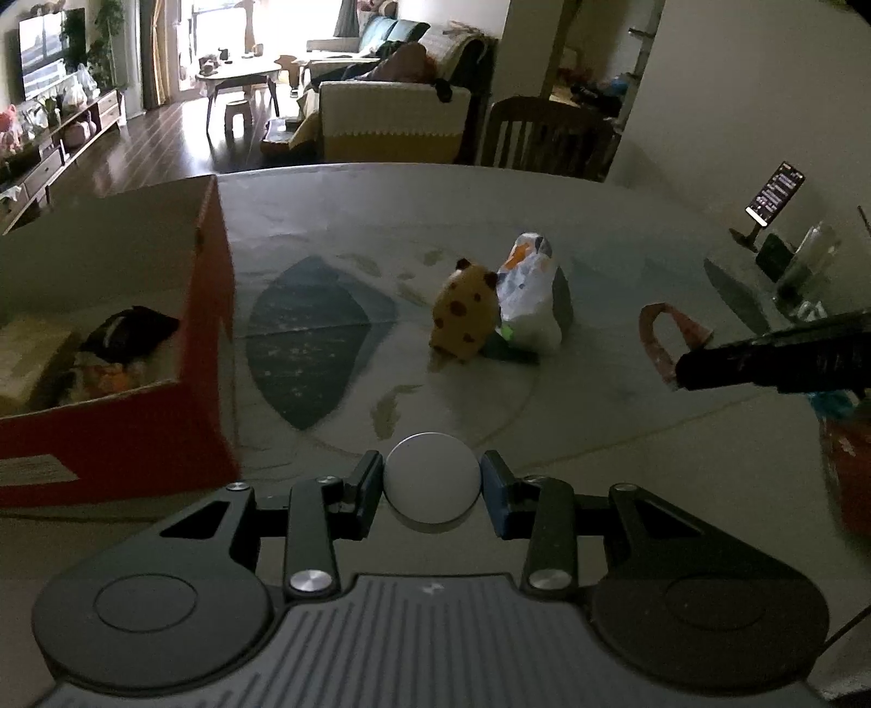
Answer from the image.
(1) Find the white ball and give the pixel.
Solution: [433, 479]
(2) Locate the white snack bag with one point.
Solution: [531, 299]
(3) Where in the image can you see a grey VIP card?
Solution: grey VIP card not found
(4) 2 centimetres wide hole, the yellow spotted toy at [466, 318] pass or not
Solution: no
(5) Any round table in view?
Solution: yes
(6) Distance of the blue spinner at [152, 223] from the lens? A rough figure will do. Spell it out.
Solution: not in view
